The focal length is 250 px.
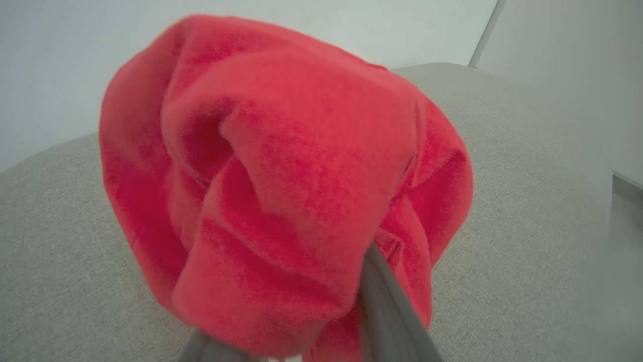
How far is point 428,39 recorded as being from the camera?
565 mm

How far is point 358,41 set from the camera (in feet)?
1.516

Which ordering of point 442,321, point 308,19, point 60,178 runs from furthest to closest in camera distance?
1. point 308,19
2. point 60,178
3. point 442,321

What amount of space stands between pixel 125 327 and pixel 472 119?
1.380 ft

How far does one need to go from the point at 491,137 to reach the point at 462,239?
0.671ft

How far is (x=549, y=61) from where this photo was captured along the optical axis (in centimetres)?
65.2

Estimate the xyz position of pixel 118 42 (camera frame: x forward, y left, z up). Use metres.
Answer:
(0.280, 0.247, 0.191)

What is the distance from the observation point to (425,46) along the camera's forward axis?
22.55 inches

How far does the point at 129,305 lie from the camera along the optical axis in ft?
0.405

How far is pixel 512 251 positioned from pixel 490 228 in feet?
0.073

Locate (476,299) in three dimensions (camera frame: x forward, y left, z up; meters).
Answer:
(0.150, -0.097, -0.063)

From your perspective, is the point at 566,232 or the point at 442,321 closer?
the point at 442,321

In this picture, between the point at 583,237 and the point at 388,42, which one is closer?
the point at 583,237

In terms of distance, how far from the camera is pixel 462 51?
673 millimetres

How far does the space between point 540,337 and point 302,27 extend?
469mm

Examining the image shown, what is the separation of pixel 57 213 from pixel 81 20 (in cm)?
24.5

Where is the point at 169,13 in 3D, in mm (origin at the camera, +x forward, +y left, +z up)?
(289, 190, 232)

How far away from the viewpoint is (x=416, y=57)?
58.0 cm

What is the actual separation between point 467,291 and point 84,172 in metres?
0.291

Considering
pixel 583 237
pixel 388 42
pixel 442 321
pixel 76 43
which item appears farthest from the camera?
pixel 388 42

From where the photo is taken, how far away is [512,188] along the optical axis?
234 millimetres

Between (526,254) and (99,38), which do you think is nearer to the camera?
(526,254)

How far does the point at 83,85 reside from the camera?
28.5 cm
